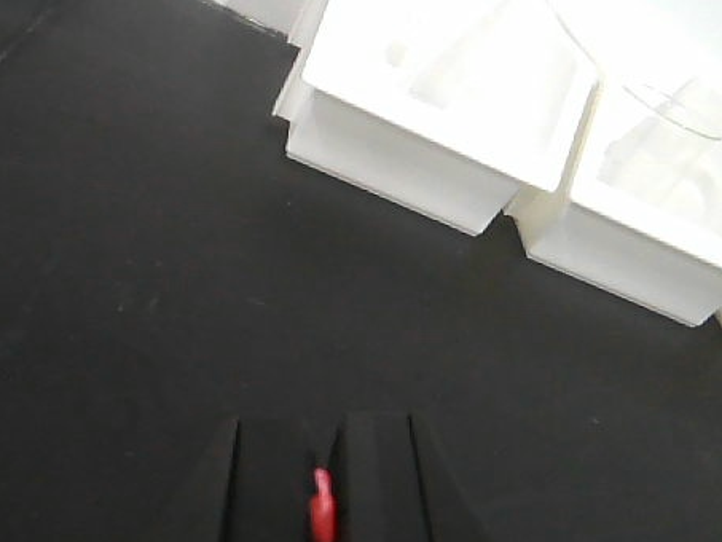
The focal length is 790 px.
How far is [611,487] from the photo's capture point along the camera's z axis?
0.345 meters

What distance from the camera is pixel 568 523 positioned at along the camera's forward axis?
31.3cm

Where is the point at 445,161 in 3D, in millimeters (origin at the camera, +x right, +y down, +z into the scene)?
(46, -59, 431)

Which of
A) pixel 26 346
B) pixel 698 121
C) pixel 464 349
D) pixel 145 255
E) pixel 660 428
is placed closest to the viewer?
pixel 26 346

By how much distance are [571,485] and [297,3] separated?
15.74 inches

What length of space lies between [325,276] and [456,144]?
106 millimetres

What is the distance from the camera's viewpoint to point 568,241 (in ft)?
1.542

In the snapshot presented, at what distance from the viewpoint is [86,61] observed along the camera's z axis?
0.418 m

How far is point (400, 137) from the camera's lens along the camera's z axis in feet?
1.384

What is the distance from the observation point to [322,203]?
416 mm

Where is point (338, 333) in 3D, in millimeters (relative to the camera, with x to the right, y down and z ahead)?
(-10, 27, 338)

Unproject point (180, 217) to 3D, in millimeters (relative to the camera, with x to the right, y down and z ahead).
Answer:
(-80, -24, 347)

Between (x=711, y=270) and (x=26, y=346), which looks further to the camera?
(x=711, y=270)

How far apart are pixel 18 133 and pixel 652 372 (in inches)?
13.63

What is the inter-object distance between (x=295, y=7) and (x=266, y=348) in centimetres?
35.4

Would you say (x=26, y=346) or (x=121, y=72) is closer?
(x=26, y=346)

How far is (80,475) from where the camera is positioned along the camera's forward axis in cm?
22.5

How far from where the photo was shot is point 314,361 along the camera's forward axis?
1.034ft

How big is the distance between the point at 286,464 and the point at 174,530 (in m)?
0.019

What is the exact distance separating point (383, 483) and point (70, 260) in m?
0.228

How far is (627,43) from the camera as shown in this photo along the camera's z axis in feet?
2.007

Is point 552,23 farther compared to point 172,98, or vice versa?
point 552,23

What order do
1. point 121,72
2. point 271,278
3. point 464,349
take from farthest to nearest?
point 121,72
point 464,349
point 271,278
